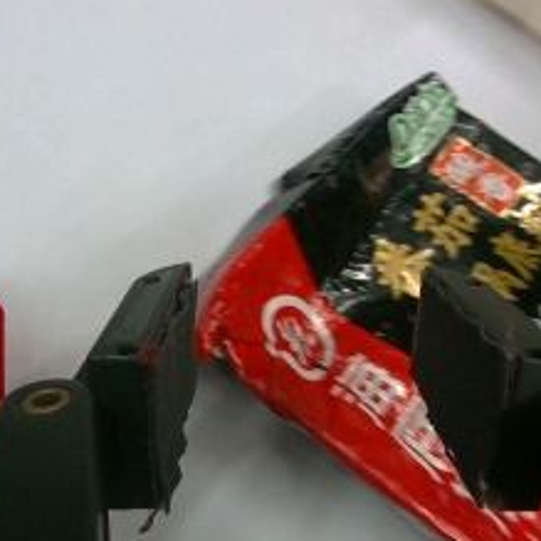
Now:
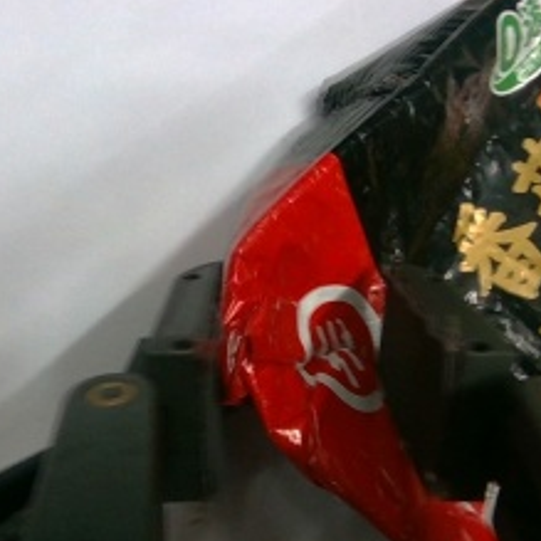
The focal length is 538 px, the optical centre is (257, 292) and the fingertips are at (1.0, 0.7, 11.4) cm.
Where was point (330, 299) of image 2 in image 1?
[285, 305]
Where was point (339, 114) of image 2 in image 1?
[291, 192]
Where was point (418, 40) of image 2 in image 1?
[342, 137]
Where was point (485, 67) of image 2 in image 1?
[384, 152]
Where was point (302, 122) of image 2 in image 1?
[269, 200]
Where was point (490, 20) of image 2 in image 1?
[385, 122]
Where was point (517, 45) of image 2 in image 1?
[409, 134]
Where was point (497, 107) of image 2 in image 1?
[399, 175]
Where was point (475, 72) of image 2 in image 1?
[377, 156]
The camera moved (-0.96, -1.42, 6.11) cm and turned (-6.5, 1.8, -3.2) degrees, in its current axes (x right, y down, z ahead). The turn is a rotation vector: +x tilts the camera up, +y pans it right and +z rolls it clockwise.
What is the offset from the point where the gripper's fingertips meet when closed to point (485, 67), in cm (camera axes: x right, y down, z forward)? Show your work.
In image 1: (384, 152)
Lens distortion: small
Corrected for the turn = (384, 152) rotated by (6.5, -1.8, 3.2) degrees = (380, 93)
Disparity in x = 380 - 485 = -105 px
Pixels from centre = 380 - 257 = 123 px
Depth = (focal length * move right - pixels from centre * move ahead) / disparity = (538 * (-0.96) - 123 * 6.11) / (-105) = (-516.48 - 751.53) / (-105) = -1268.01 / (-105) = 12.1 cm
Right of the camera = (x - centre x) * depth / focal length = (485 - 257) * 12.1 / 538 = 5.1 cm
Down from the camera = (y - centre y) * depth / focal length = (67 - 292) * 12.1 / 538 = -5.1 cm
From the fingertips = (right, down, depth) - fingertips = (5.1, -5.1, 12.1) - (1.0, 0.7, 11.4) = (4.1, -5.8, 0.7) cm
Would the fingertips close on that exact spot? no
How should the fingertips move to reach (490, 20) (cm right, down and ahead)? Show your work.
In image 1: (385, 122)
Lens distortion: small
Corrected for the turn = (385, 122) rotated by (6.5, -1.8, 3.2) degrees = (384, 61)
Disparity in x = 384 - 490 = -106 px
Pixels from centre = 384 - 257 = 127 px
Depth = (focal length * move right - pixels from centre * move ahead) / disparity = (538 * (-0.96) - 127 * 6.11) / (-106) = (-516.48 - 775.97) / (-106) = -1292.45 / (-106) = 12.2 cm
Right of the camera = (x - centre x) * depth / focal length = (490 - 257) * 12.2 / 538 = 5.3 cm
Down from the camera = (y - centre y) * depth / focal length = (20 - 292) * 12.2 / 538 = -6.2 cm
From the fingertips = (right, down, depth) - fingertips = (5.3, -6.2, 12.2) - (1.0, 0.7, 11.4) = (4.3, -6.9, 0.8) cm
Would the fingertips close on that exact spot? no
